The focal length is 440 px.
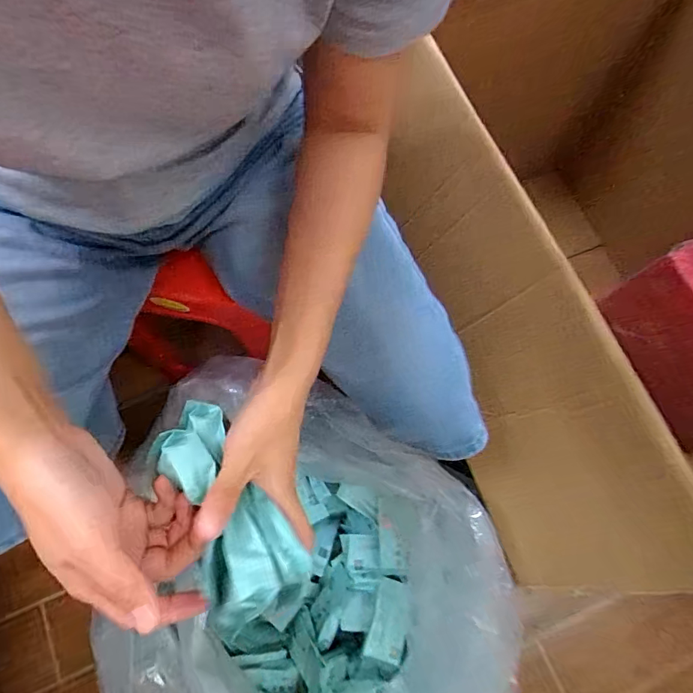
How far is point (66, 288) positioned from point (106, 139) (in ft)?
0.730

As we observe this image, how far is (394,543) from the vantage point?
0.641m

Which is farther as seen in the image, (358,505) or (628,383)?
(358,505)

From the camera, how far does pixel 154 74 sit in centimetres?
23.0

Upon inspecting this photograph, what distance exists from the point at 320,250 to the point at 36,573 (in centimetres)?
91.4

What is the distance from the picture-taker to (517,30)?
82.0 centimetres

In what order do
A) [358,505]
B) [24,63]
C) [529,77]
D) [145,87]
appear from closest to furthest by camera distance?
[24,63] → [145,87] → [358,505] → [529,77]

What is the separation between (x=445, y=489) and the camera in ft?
1.712

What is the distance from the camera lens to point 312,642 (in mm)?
653

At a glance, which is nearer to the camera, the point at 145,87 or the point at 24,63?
the point at 24,63

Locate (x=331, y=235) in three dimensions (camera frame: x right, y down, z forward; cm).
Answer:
(-1.1, -8.4, 33.2)

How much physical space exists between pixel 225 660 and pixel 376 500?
0.284 m

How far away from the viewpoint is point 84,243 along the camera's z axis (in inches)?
16.76

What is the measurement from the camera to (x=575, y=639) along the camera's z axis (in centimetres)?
82.7

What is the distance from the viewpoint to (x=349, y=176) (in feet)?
1.092

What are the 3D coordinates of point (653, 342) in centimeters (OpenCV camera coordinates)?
(65.7, -0.8, 93.1)

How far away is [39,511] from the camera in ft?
0.732

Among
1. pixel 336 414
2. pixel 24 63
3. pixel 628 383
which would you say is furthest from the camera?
pixel 336 414

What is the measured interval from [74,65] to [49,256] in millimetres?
260

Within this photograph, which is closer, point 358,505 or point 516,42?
point 358,505

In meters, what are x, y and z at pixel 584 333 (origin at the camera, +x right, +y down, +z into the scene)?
(0.248, -0.013, 0.454)

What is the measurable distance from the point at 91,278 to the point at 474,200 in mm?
424

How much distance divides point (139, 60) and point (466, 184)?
0.387 metres
